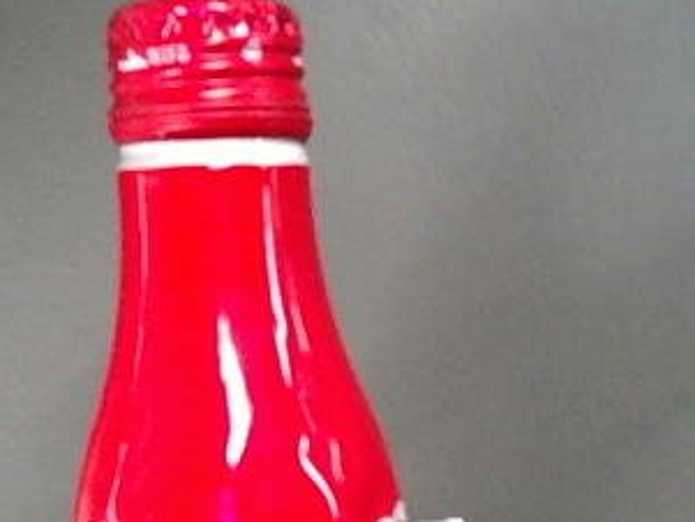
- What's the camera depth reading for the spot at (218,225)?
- About 10.8 cm
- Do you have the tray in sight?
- No
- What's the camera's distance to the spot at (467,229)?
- About 26.8 cm
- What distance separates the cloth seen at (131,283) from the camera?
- Cloth not found
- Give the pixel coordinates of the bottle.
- (241,506)
